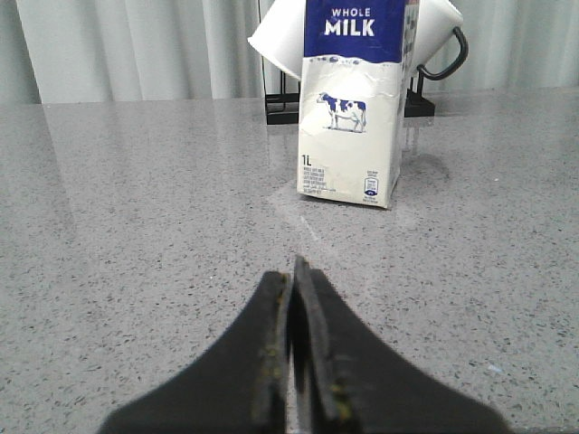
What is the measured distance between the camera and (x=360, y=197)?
34.3 centimetres

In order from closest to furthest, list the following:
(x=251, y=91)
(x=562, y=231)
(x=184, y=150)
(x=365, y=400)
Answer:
(x=365, y=400) < (x=562, y=231) < (x=184, y=150) < (x=251, y=91)

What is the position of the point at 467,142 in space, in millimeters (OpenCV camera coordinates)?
(194, -60, 489)

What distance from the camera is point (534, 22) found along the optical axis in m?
0.720

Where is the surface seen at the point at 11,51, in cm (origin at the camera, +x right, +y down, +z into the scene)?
(-45.2, -23.7, 72.4)

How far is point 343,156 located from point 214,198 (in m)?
0.117

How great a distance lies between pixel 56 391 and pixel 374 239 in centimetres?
20.2

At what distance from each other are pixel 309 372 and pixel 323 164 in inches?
10.39

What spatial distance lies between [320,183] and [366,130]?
5.8 centimetres

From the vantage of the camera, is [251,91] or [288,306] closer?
[288,306]

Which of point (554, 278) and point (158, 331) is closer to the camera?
point (158, 331)

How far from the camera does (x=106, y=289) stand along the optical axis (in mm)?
263

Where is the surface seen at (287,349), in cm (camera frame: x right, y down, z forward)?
(-0.1, 3.1, 9.2)

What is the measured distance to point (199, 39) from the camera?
0.730 meters

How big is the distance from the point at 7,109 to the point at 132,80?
0.201 m

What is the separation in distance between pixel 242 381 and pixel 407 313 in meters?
0.184

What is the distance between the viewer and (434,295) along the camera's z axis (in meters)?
0.246

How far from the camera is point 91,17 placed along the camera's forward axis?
0.704m

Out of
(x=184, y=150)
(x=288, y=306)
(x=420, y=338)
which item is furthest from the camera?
(x=184, y=150)

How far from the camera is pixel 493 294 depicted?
24.5 cm

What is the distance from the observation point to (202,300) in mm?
250

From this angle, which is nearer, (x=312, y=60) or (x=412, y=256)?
(x=412, y=256)

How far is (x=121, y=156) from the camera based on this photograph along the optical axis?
0.486m
